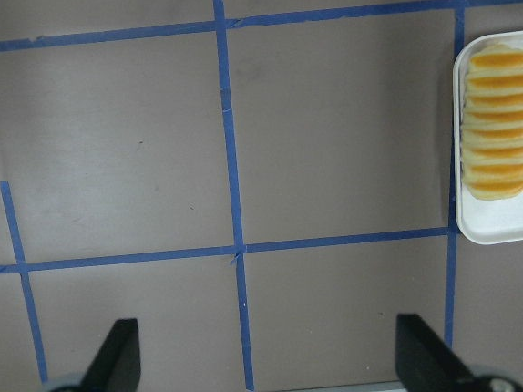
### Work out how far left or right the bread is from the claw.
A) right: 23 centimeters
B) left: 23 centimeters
A) right: 23 centimeters

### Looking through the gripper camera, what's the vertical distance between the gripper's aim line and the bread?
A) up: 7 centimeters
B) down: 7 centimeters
A) up: 7 centimeters

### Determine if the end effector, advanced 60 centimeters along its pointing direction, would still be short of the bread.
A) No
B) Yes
A) No

